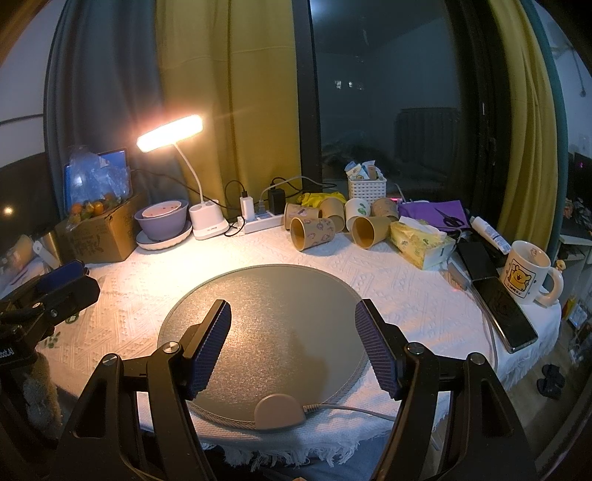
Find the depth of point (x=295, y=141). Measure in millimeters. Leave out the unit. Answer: 588
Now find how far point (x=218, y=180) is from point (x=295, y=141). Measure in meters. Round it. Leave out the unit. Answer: 0.24
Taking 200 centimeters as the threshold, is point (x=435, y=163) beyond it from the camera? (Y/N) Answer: N.
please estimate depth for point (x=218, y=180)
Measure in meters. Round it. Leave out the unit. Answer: 0.60
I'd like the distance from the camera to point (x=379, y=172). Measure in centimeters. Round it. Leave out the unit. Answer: 60
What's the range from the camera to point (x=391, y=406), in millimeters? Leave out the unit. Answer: 182
